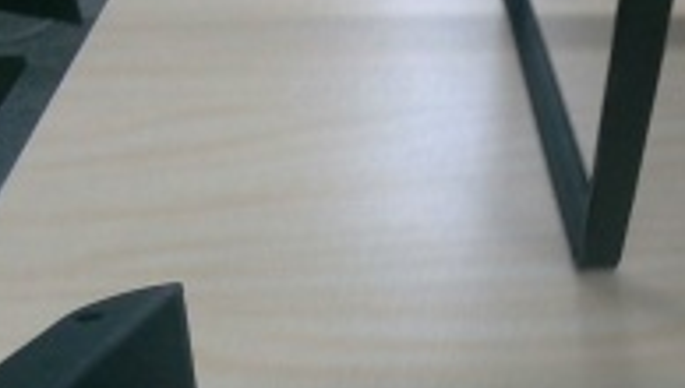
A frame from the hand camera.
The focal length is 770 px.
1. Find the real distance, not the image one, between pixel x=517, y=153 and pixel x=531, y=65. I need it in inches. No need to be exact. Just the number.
2
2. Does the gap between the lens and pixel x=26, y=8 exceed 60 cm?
Yes.
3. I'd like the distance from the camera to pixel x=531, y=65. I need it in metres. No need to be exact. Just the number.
0.33
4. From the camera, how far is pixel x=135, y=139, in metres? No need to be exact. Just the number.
0.32
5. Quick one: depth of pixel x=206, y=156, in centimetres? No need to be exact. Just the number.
30
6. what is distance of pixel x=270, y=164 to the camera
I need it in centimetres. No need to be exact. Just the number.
30
